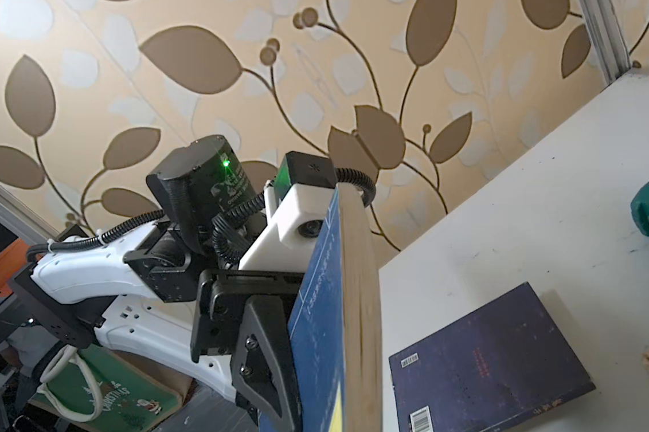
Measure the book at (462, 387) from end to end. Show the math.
Actual size: about 20.4 cm
Endpoints: (398, 422), (561, 334)
Size in the image = sqrt((561 - 398)^2 + (422 - 334)^2) = 185 px
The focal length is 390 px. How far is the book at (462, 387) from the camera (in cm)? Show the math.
Depth = focal length * actual size / size in the image = 390 * 20.4 / 185 = 43.0 cm
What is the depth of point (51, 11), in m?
0.578
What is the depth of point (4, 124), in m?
0.631
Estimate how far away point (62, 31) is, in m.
0.592
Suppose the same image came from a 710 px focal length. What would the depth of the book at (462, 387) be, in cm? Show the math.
Depth = focal length * actual size / size in the image = 710 * 20.4 / 185 = 78.3 cm
